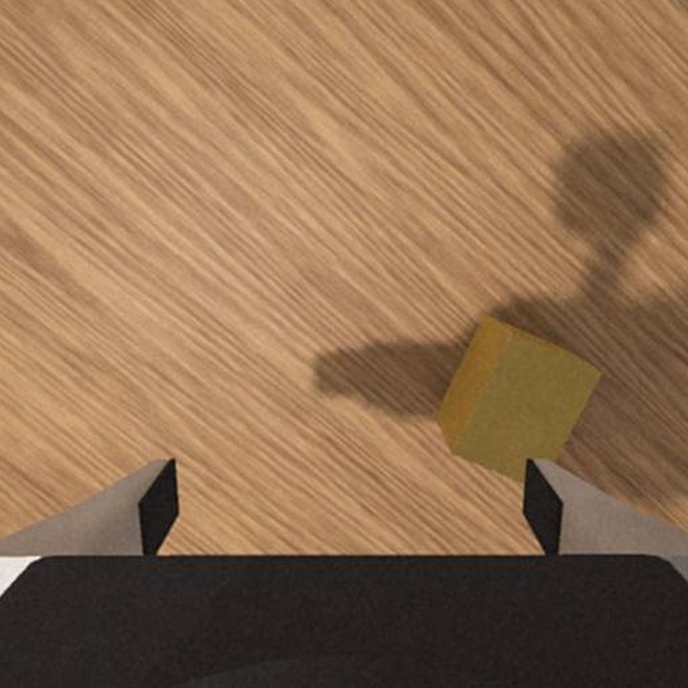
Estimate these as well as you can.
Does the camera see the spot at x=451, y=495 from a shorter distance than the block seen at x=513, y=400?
No
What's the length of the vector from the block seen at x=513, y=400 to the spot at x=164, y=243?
20.3 centimetres
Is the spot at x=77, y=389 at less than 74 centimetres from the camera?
Yes
